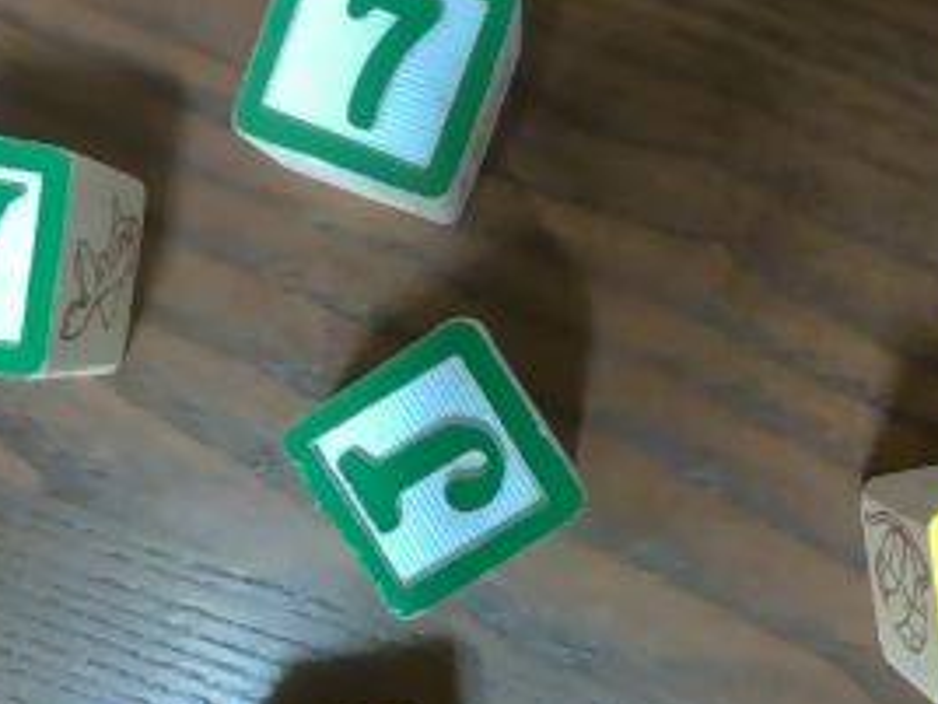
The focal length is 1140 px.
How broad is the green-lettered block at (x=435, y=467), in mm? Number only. 30
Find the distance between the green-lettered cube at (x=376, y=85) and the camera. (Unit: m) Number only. 0.145
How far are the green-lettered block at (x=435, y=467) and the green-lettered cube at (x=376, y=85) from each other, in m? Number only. 0.049
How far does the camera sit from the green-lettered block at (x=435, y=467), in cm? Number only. 14.8
